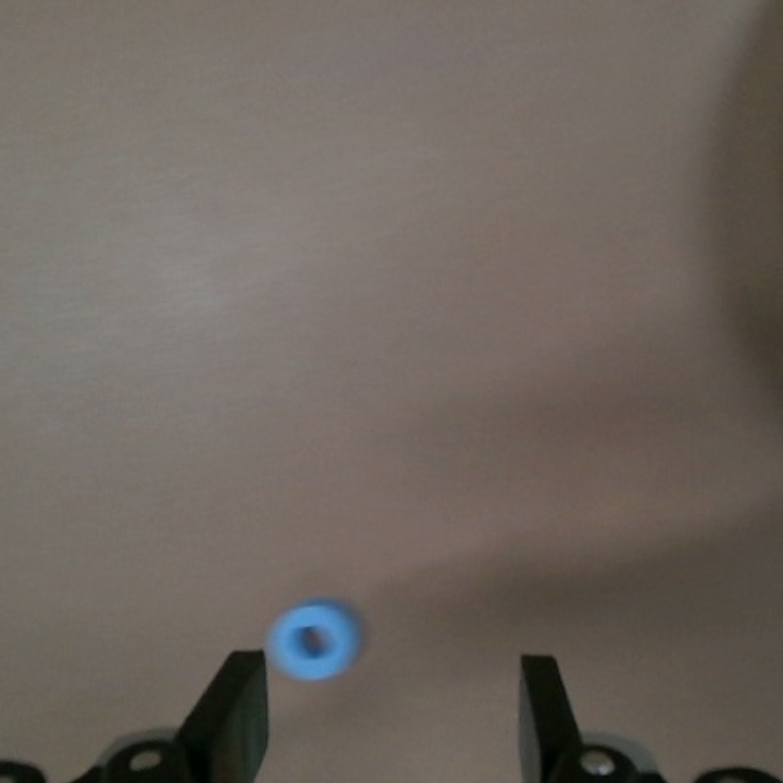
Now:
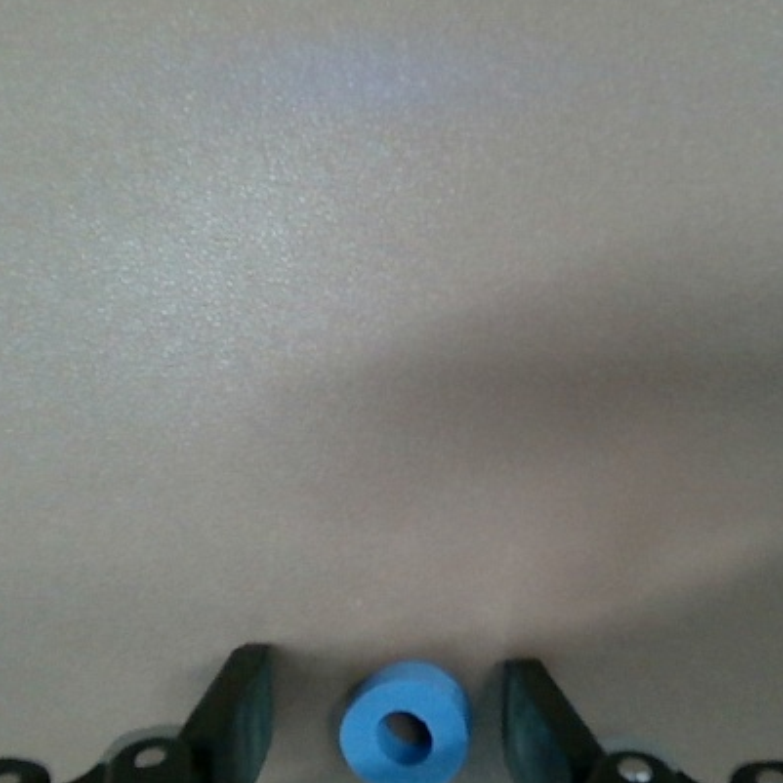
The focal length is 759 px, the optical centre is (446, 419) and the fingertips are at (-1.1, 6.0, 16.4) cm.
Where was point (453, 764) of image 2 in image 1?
[347, 660]
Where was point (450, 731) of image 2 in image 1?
[341, 636]
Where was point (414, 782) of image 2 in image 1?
[319, 669]
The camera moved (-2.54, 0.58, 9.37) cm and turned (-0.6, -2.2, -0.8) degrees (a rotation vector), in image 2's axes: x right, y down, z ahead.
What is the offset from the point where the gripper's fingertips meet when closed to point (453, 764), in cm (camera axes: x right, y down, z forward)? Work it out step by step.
Match in image 1: (347, 660)
Lens distortion: small
Without the rotation = (347, 660) rotated by (0.6, 2.2, 0.8) degrees = (374, 649)
Disparity in y = 649 - 764 = -115 px
Pixels from centre = 649 - 419 = 230 px
Depth = (focal length * move down - pixels from centre * move ahead) / disparity = (759 * 0.58 - 230 * 9.37) / (-115) = (440.22 - 2155.1) / (-115) = -1714.88 / (-115) = 14.9 cm
Right of the camera = (x - centre x) * depth / focal length = (453 - 446) * 14.9 / 759 = 0.1 cm
Down from the camera = (y - centre y) * depth / focal length = (764 - 419) * 14.9 / 759 = 6.8 cm
Offset = (right, down, depth) - fingertips = (0.1, 6.8, 14.9) - (-1.1, 6.0, 16.4) = (1.2, 0.8, -1.5) cm
Would closing now pinch that exact spot? yes
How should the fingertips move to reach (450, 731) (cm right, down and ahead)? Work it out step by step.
Match in image 1: (341, 636)
Lens distortion: small
Without the rotation = (341, 636) rotated by (0.6, 2.2, 0.8) degrees = (368, 625)
Disparity in y = 625 - 731 = -106 px
Pixels from centre = 625 - 419 = 206 px
Depth = (focal length * move down - pixels from centre * move ahead) / disparity = (759 * 0.58 - 206 * 9.37) / (-106) = (440.22 - 1930.22) / (-106) = -1490 / (-106) = 14.1 cm
Right of the camera = (x - centre x) * depth / focal length = (450 - 446) * 14.1 / 759 = 0.1 cm
Down from the camera = (y - centre y) * depth / focal length = (731 - 419) * 14.1 / 759 = 5.8 cm
Offset = (right, down, depth) - fingertips = (0.1, 5.8, 14.1) - (-1.1, 6.0, 16.4) = (1.2, -0.2, -2.3) cm
Would closing now pinch that exact spot? yes
